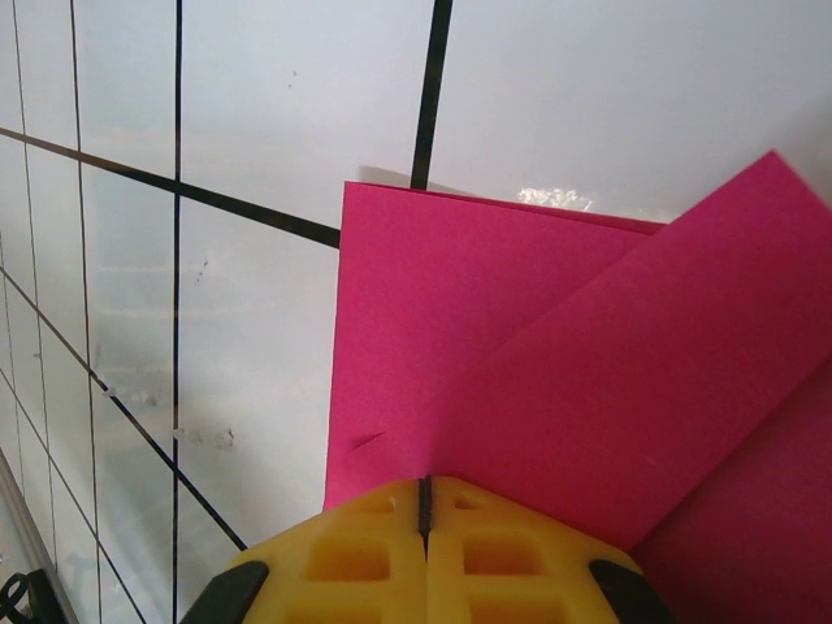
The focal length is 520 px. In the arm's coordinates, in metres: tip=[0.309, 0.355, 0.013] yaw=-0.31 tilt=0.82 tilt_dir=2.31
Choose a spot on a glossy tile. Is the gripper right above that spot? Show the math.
Glossy tile: at (258, 285)
Going straight down, the gripper lands at: (437, 501)
Error right in the picture ≈ -0.057 m
Error up in the picture ≈ 0.041 m
Picture right, in the arm's axes = (cos(yaw), sin(yaw)) = (cos(-0.31), sin(-0.31)) = (0.952, -0.305)
Picture up, in the arm's axes = (-sin(yaw), cos(yaw)) = (0.305, 0.952)
Move = error right · picture right + error up · picture up = -0.057 · (0.952, -0.305) + 0.041 · (0.305, 0.952) = (-0.042, 0.056) m
Target = tip + move = (0.309, 0.355) + (-0.042, 0.056) = (0.267, 0.411) m
Length of the move = √((-0.042)² + 0.056²) = 0.070 m
Lined up (within 0.02 m)? 0.070 ≥ 0.02, so no
